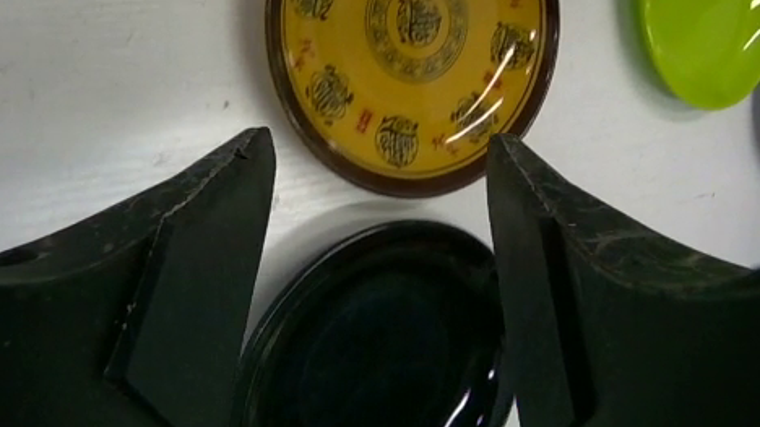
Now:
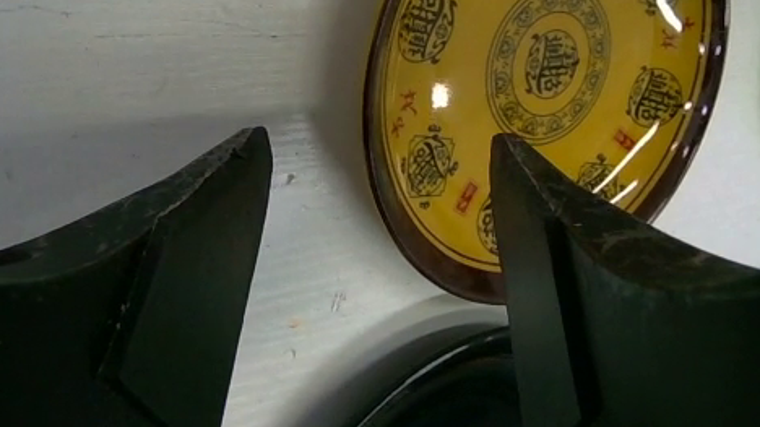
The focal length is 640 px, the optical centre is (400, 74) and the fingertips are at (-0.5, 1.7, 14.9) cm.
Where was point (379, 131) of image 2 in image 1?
[284, 69]
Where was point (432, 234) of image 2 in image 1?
[339, 146]
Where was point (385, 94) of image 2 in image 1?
[286, 42]
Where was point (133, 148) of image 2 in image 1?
[114, 80]
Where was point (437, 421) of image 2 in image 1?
[362, 298]
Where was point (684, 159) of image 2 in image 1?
[541, 90]
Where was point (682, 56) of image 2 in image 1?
[528, 13]
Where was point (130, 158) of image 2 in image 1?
[114, 86]
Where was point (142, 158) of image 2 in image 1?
[123, 85]
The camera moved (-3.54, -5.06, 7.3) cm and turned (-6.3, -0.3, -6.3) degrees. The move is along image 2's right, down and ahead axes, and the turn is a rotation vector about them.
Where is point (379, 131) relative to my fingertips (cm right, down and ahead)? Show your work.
Match in image 1: (284, 69)
Lens distortion: small
With the camera's turn undone = (284, 69) rotated by (6.3, 0.3, 6.3) degrees = (292, -14)
Shift in y = -14 − 131 = -145 px
Pixels from centre = -14 − 74 = -88 px
Depth = (focal length × move down − pixels from centre × move ahead) ÷ shift = (640 × (-5.06) − (-88) × 7.3) ÷ (-145) = (-3238.4 − (-642.4)) ÷ (-145) = -2596 ÷ (-145) = 17.9 cm
Right of the camera = (x − centre x) × depth ÷ focal length = (379 − 400) × 17.9 ÷ 640 = -0.6 cm
Down from the camera = (y − centre y) × depth ÷ focal length = (131 − 74) × 17.9 ÷ 640 = 1.6 cm
Offset = (right, down, depth) − fingertips = (-0.6, 1.6, 17.9) − (-0.5, 1.7, 14.9) = (-0.1, -0.1, 3.0) cm
Is that point where the fingertips would close? no
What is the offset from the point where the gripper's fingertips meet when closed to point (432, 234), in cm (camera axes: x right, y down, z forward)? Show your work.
Match in image 1: (339, 146)
Lens distortion: small
With the camera's turn undone = (339, 146) rotated by (6.3, 0.3, 6.3) degrees = (339, 69)
Shift in y = 69 − 234 = -165 px
Pixels from centre = 69 − 74 = -5 px
Depth = (focal length × move down − pixels from centre × move ahead) ÷ shift = (640 × (-5.06) − (-5) × 7.3) ÷ (-165) = (-3238.4 − (-36.5)) ÷ (-165) = -3201.9 ÷ (-165) = 19.4 cm
Right of the camera = (x − centre x) × depth ÷ focal length = (432 − 400) × 19.4 ÷ 640 = 1.0 cm
Down from the camera = (y − centre y) × depth ÷ focal length = (234 − 74) × 19.4 ÷ 640 = 4.8 cm
Offset = (right, down, depth) − fingertips = (1.0, 4.8, 19.4) − (-0.5, 1.7, 14.9) = (1.5, 3.1, 4.5) cm
Is that point where the fingertips would close? no
